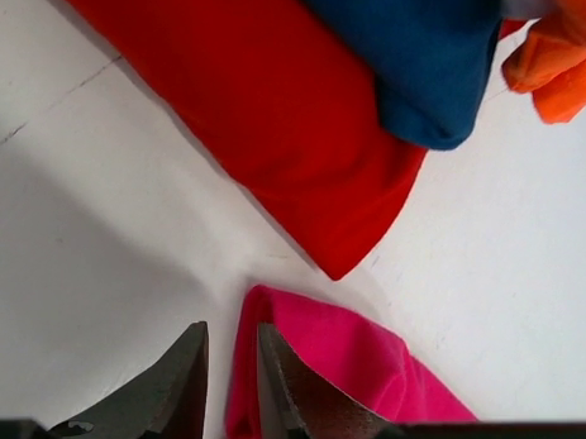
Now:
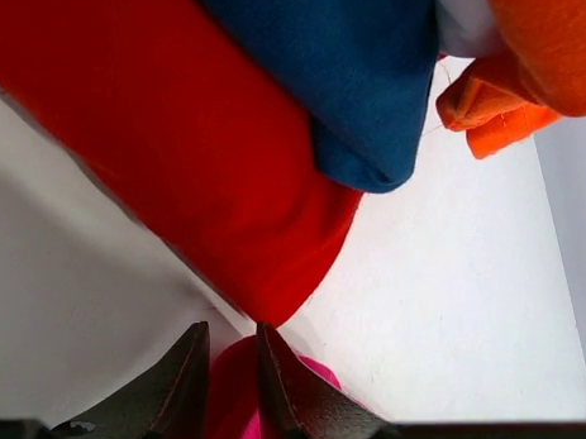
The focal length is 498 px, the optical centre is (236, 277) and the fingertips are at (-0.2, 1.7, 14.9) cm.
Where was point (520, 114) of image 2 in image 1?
out of view
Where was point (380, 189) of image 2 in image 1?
[441, 145]
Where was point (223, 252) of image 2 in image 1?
[292, 197]
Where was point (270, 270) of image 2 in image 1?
[335, 217]
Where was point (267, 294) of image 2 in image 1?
[332, 243]
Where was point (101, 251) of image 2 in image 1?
[190, 194]
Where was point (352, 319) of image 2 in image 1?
[418, 282]
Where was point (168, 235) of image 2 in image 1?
[246, 180]
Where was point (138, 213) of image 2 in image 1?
[221, 159]
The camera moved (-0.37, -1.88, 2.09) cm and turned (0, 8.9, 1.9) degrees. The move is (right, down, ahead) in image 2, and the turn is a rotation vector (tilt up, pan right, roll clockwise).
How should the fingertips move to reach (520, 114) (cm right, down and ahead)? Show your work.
Same point in image 1: out of view, so can't triangulate
Depth ≈ 15.7 cm
Right of the camera ≈ 9.1 cm
Down from the camera ≈ -5.2 cm
Offset = (right, down, depth) - fingertips = (9.1, -5.2, 15.7) - (-0.2, 1.7, 14.9) = (9.3, -6.9, 0.8) cm
Between the fingers? no
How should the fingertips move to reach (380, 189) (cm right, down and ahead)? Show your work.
Same point in image 1: (441, 145)
Lens distortion: small
With the camera's turn undone = (441, 145) rotated by (0, -8.9, -1.9) degrees = (351, 146)
Parallax in y = 146 - 189 = -43 px
Pixels from centre = 146 - 277 = -131 px
Depth = (focal length × move down - pixels from centre × move ahead) / parallax = (498 × (-1.88) - (-131) × 2.09) / (-43) = (-936.24 - (-273.79)) / (-43) = -662.45 / (-43) = 15.4 cm
Right of the camera = (x - centre x) × depth / focal length = (380 - 236) × 15.4 / 498 = 4.5 cm
Down from the camera = (y - centre y) × depth / focal length = (189 - 277) × 15.4 / 498 = -2.7 cm
Offset = (right, down, depth) - fingertips = (4.5, -2.7, 15.4) - (-0.2, 1.7, 14.9) = (4.7, -4.4, 0.5) cm
Between the fingers? no
